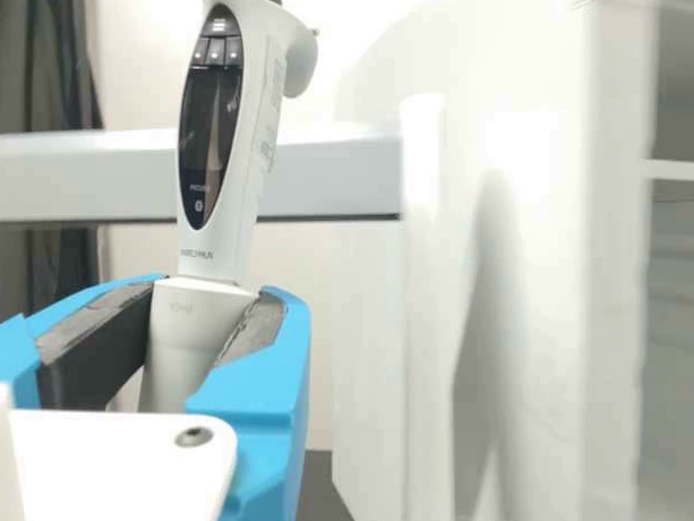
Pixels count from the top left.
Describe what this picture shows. A gripper with blue jaws and dark pads holds a white electronic pipette upright in front of a pale wall and white panels.
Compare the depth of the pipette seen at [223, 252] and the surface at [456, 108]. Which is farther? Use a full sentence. In terms of distance to the camera, between the pipette seen at [223, 252] and the surface at [456, 108] the larger belongs to the surface at [456, 108].
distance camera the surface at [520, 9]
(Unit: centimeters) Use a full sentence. The range from the camera to the surface at [520, 9] is 24.0 cm.
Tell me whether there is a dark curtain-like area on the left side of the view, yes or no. Yes, there is.
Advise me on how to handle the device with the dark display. Keep it upright and grip gently.
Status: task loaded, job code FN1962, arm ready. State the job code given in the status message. The job code is FN1962.
